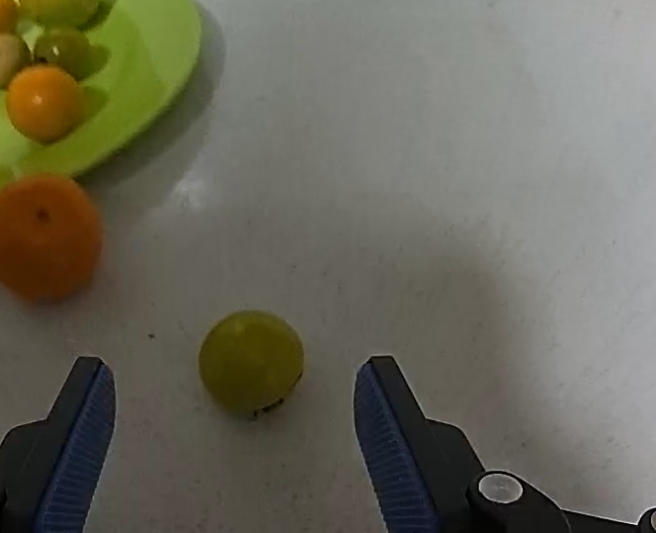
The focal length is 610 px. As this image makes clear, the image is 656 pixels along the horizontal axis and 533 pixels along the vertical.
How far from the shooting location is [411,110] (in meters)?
0.265

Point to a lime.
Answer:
[251,360]

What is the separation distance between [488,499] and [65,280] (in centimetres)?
14.8

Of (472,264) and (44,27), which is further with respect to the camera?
(44,27)

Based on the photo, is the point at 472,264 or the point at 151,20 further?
the point at 151,20

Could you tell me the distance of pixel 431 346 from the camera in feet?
0.633

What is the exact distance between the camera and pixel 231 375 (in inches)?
6.44

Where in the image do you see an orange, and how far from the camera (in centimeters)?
(41,236), 17.2 centimeters

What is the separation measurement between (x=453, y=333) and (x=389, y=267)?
0.109 feet

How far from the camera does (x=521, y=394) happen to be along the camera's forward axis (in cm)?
18.3

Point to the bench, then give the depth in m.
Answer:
(523, 220), 0.227 m

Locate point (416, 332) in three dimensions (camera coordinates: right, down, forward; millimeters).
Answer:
(29, 22, 196)

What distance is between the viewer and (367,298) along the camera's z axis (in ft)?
0.668

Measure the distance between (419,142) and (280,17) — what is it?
121mm

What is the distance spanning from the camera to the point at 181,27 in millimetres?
271

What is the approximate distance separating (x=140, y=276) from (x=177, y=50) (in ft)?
0.381

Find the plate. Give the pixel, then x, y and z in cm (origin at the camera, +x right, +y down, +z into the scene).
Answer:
(167, 42), at (-7.4, -10.6, 26.7)

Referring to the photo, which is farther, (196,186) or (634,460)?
(196,186)

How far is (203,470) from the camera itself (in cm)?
16.5

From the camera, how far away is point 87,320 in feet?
0.633

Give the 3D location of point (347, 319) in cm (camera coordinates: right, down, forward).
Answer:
(0.6, 1.7, 19.9)
